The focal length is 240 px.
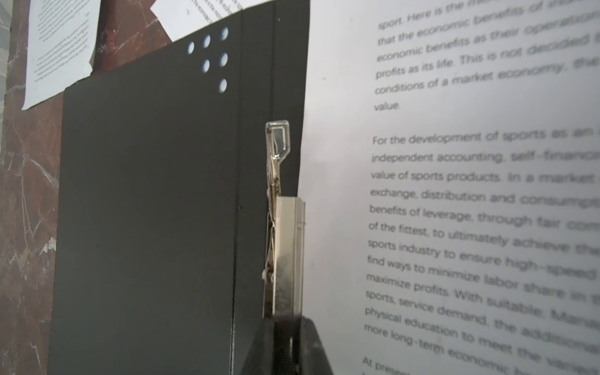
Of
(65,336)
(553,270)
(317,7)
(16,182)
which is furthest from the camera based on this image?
(16,182)

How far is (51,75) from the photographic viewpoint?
0.880 ft

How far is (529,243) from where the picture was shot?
8.3 cm

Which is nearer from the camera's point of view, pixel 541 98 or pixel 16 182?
pixel 541 98

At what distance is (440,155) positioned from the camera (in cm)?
9.5

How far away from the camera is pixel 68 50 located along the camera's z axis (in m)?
0.250

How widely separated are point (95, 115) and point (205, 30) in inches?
5.62

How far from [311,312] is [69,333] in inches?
9.99

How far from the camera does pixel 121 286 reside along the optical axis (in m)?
0.178

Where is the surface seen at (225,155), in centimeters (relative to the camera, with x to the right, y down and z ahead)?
(-4.4, -1.7, 14.1)

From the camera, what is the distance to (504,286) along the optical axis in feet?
0.279

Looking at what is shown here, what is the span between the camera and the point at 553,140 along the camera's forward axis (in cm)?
8.3

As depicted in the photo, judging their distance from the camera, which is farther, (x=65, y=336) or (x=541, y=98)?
(x=65, y=336)

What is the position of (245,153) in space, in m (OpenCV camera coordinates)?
(-0.031, -0.018, 0.135)

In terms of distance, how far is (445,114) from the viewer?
0.312 feet

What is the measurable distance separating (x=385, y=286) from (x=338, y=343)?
0.105ft

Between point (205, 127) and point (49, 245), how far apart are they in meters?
0.251

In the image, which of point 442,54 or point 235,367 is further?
point 235,367

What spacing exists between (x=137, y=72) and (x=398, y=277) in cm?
22.4

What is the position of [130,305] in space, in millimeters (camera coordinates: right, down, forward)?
(-127, 83, 172)

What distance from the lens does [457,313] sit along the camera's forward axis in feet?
0.294

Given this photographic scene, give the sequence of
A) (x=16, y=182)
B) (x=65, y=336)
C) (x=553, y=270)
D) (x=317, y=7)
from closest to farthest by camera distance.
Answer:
(x=553, y=270) → (x=317, y=7) → (x=65, y=336) → (x=16, y=182)

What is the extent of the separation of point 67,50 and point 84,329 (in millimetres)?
271
